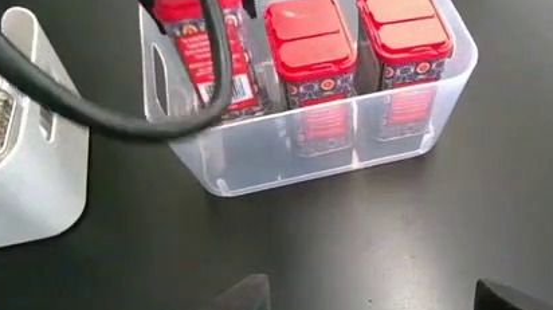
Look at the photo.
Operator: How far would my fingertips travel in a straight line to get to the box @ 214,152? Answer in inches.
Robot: 6.6 in.
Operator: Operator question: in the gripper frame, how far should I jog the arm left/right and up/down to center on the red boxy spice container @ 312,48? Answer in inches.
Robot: Left by 0.9 in / up by 2.3 in.
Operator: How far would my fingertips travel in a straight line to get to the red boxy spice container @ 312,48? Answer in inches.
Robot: 7.2 in.
